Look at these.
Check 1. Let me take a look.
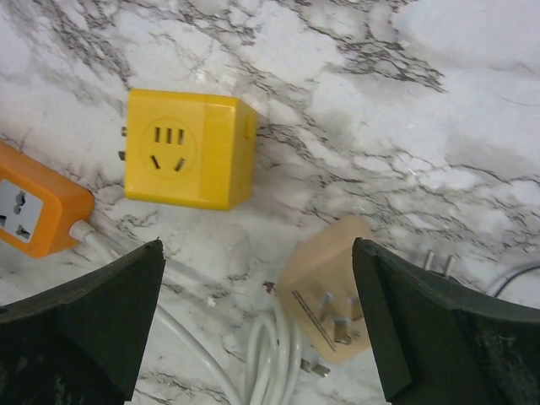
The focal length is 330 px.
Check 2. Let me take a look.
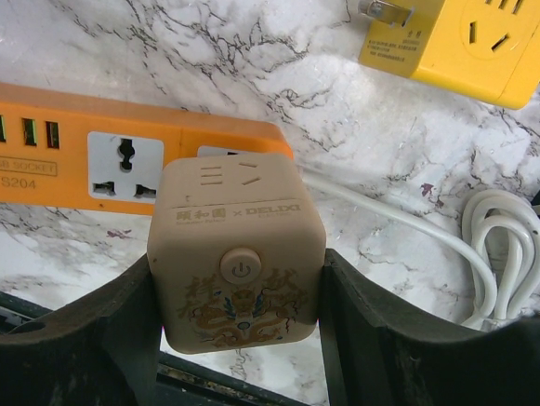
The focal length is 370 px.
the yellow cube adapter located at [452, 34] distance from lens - 14.1 cm
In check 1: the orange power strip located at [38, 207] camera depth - 21.8 cm
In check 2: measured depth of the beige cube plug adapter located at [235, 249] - 11.1 cm
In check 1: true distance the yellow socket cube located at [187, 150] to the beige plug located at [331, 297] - 10.5 cm
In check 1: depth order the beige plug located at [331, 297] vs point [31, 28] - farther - Point [31, 28]
